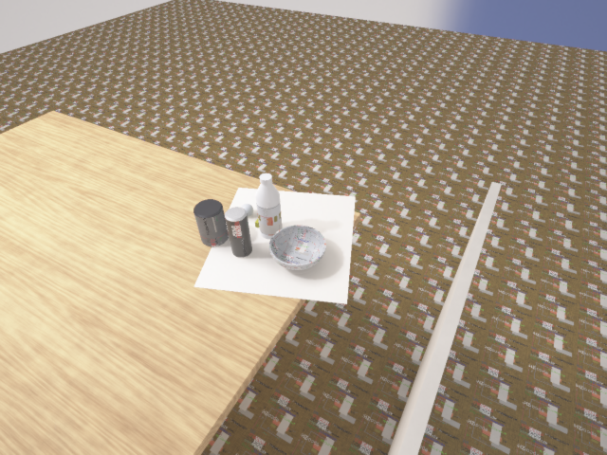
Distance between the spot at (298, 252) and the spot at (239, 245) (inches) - 6 inches
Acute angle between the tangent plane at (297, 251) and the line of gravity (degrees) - 89°
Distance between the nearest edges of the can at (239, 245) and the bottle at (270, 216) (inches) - 2 inches
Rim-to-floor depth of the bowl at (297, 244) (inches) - 2 inches
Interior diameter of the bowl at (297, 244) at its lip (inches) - 5 inches
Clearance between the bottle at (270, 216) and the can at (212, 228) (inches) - 3 inches
